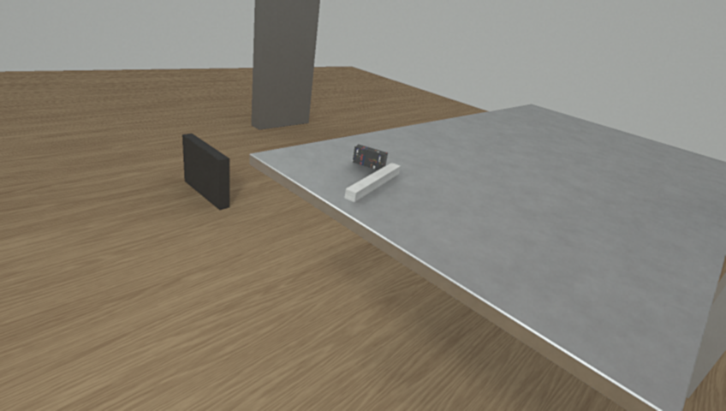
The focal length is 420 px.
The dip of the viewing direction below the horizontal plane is 27 degrees.
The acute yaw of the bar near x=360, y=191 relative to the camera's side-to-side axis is 60 degrees.
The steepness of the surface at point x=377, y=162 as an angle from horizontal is 90 degrees.
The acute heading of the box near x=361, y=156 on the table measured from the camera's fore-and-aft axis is 71 degrees.
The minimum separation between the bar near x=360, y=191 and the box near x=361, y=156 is 13 mm.
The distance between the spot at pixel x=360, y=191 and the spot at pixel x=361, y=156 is 195 mm.
